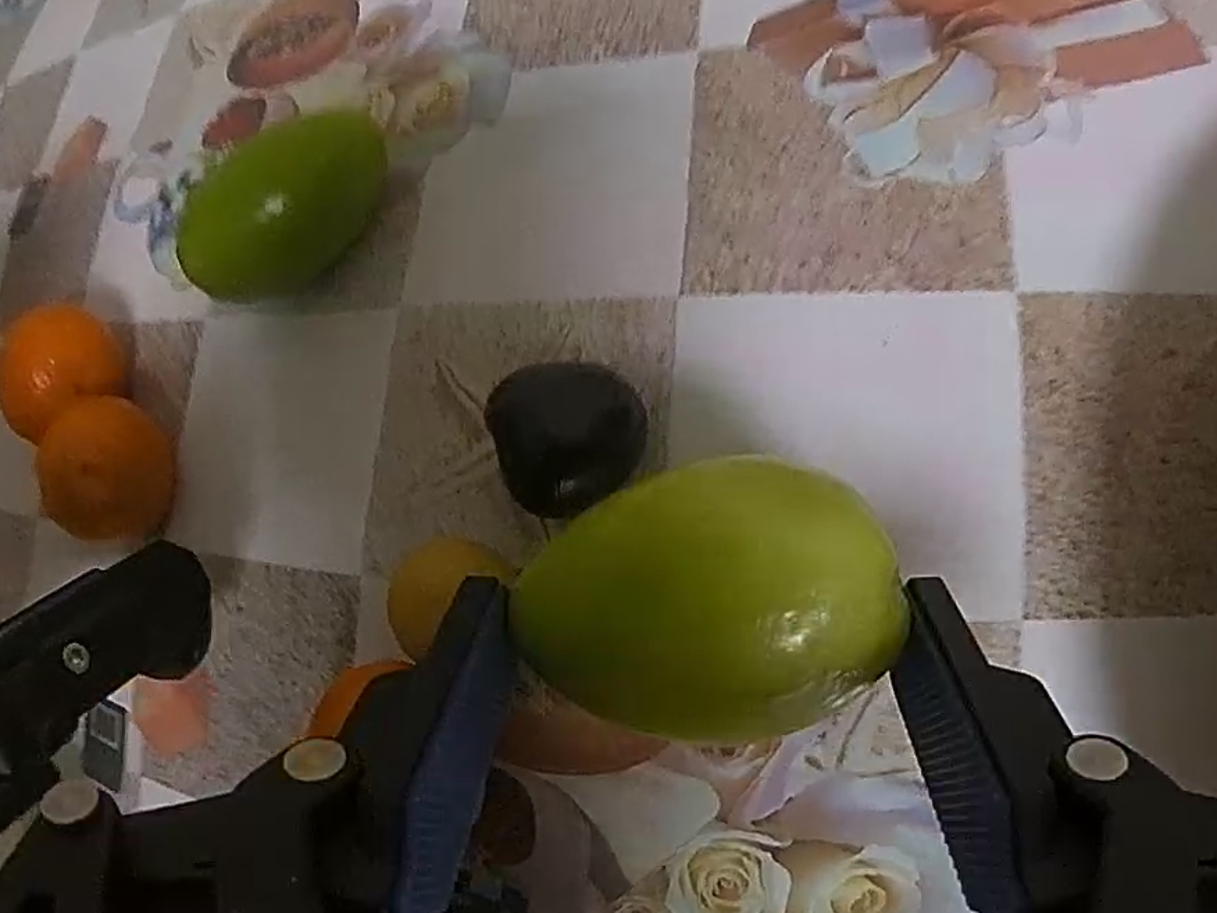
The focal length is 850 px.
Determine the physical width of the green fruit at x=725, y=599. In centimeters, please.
3.5

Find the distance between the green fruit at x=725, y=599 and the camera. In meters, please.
0.094

